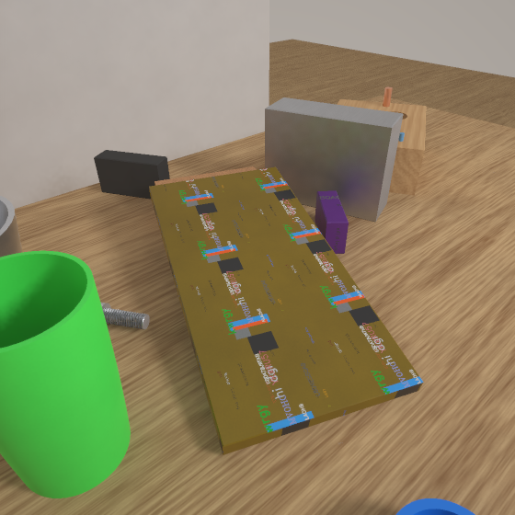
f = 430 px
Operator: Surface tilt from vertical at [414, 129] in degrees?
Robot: 90
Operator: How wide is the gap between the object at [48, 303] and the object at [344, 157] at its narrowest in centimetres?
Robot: 24
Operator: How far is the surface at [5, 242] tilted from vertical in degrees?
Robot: 8
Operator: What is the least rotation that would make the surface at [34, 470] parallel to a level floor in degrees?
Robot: 87
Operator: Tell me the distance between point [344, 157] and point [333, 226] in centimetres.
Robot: 7
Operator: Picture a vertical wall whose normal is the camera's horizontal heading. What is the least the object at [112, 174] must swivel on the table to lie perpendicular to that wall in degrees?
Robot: 73
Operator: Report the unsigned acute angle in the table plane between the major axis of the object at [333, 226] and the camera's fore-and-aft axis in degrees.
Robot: 1
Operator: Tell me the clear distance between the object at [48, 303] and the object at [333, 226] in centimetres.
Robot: 18
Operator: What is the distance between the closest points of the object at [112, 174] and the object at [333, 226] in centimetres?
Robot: 15
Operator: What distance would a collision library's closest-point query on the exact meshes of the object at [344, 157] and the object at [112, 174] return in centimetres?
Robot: 9
